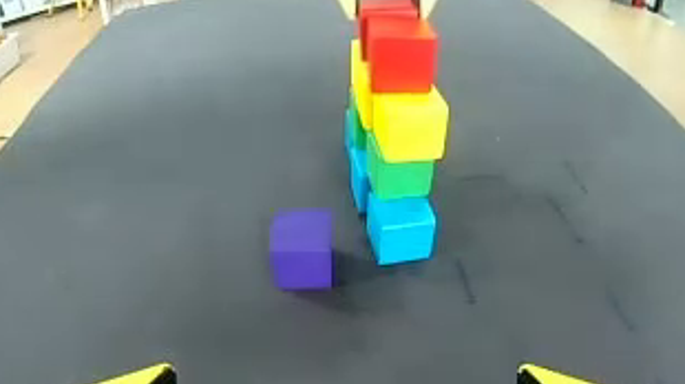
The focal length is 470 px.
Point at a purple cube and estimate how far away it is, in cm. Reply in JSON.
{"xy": [301, 235], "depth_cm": 23.2}
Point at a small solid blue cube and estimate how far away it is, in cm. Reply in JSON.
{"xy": [401, 224], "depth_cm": 24.1}
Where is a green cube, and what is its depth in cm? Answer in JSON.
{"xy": [390, 179], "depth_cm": 24.0}
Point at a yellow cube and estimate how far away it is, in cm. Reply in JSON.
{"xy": [409, 120], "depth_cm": 21.6}
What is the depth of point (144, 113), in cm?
38.9
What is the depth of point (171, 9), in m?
0.632
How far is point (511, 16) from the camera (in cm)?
60.2
